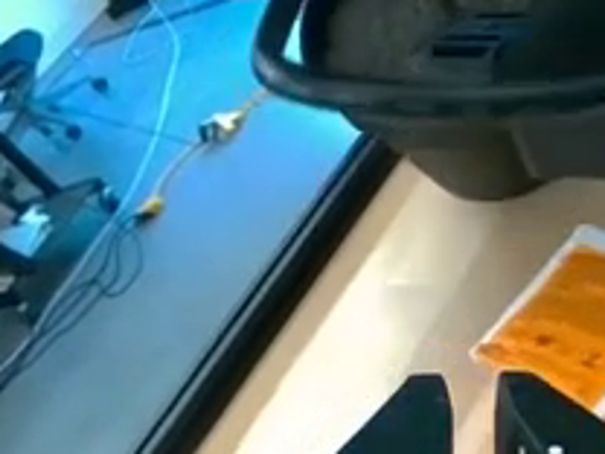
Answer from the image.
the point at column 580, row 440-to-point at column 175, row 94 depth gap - 352 cm
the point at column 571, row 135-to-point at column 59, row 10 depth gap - 390 cm
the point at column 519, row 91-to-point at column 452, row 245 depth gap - 22 cm
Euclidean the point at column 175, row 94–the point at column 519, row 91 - 345 cm
